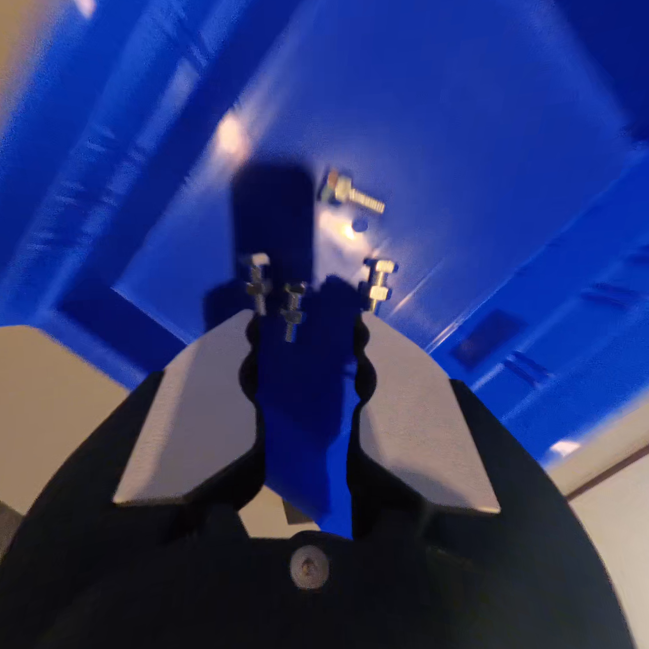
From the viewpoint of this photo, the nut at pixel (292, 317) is 199 millimeters away.
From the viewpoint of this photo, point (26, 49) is 173 millimeters away.
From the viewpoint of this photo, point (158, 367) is 185 millimeters away.
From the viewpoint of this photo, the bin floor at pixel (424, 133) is 191 millimeters away.
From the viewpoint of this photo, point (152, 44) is 114 millimeters away.
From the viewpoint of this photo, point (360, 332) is 119 millimeters away.
